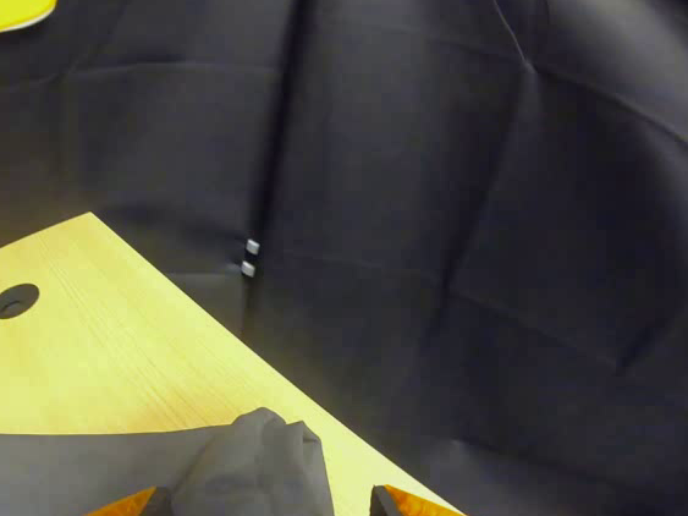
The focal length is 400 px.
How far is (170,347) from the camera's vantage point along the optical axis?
241 millimetres

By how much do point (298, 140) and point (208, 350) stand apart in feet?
1.183

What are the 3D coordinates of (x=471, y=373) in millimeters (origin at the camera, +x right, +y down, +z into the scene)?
(206, 193, 567)

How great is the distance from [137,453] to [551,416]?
61.6 cm

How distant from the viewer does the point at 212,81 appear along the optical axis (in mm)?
425

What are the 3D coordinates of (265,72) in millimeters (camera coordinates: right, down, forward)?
(-89, -289, 470)

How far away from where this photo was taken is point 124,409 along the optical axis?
0.189m

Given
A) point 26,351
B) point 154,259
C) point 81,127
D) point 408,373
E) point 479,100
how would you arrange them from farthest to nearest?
point 408,373 → point 154,259 → point 479,100 → point 81,127 → point 26,351

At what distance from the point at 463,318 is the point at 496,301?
5.8 centimetres

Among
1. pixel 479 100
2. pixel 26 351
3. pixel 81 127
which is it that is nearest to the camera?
pixel 26 351

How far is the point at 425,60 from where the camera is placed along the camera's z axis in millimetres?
429

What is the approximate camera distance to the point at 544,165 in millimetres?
436

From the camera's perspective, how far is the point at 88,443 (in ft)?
0.532

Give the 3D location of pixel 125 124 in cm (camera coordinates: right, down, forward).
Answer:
(-23.5, -18.7, 37.6)

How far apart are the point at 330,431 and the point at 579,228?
42.7 cm

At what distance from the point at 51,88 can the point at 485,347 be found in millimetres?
659

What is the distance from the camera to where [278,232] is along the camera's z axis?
56.7 cm

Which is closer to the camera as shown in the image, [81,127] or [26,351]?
[26,351]

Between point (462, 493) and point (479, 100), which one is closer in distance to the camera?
point (479, 100)

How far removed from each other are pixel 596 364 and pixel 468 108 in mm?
436

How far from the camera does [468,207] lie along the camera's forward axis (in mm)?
488

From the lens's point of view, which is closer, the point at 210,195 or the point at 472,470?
the point at 210,195

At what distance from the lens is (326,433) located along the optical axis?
0.206 meters
